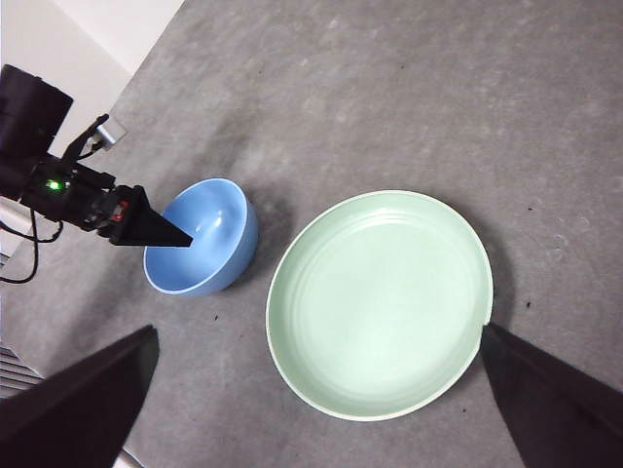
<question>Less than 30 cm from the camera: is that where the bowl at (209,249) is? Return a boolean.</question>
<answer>False</answer>
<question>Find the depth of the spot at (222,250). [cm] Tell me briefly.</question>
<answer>Its depth is about 50.3 cm.</answer>
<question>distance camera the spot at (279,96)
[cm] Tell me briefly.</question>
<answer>Approximately 59.8 cm.</answer>
